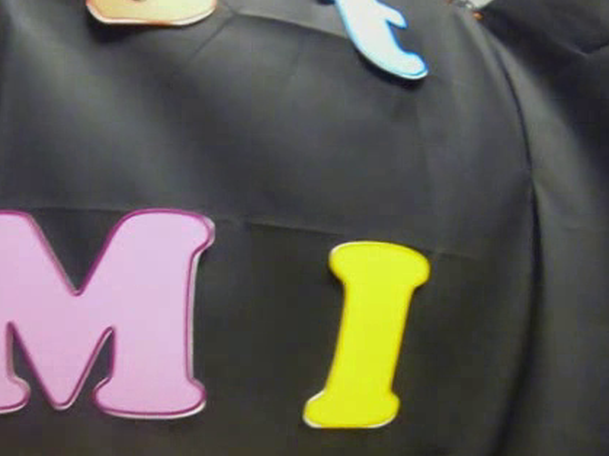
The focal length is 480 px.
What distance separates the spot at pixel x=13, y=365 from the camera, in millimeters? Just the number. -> 474
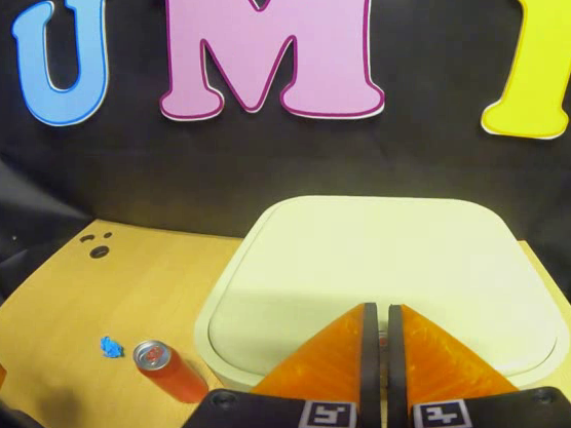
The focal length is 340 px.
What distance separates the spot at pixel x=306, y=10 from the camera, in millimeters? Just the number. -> 346
